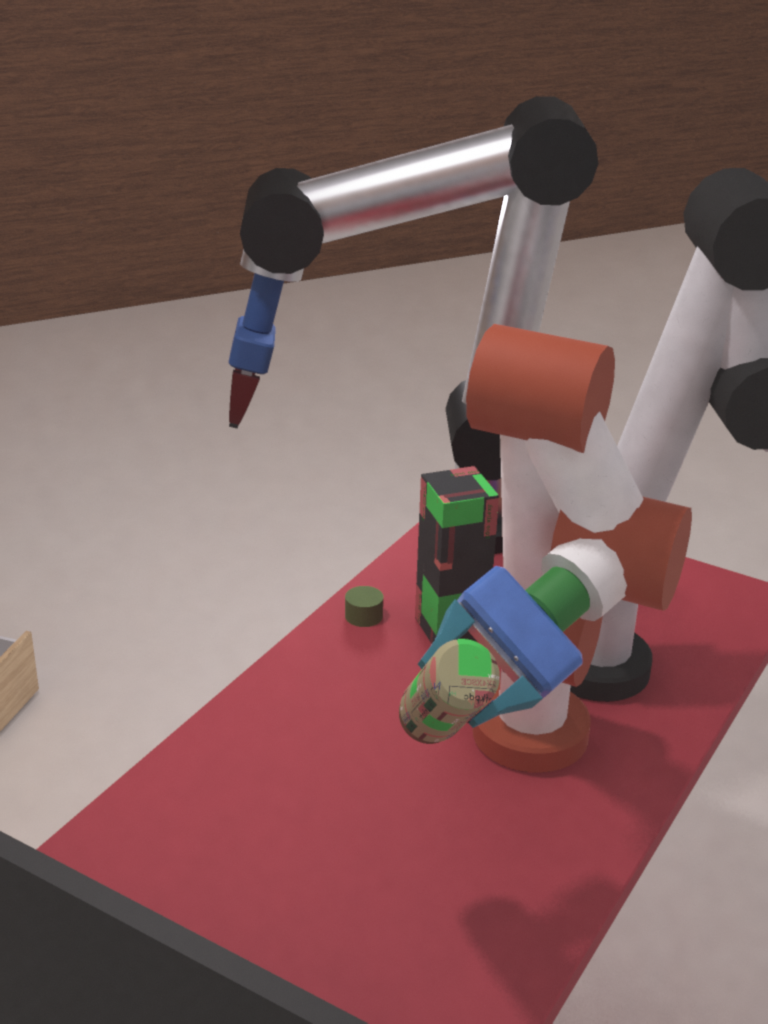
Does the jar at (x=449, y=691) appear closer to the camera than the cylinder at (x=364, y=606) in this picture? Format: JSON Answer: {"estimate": true}
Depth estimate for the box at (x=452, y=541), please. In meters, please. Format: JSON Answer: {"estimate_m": 1.60}
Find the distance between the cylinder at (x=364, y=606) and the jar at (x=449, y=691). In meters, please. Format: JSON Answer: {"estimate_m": 0.60}
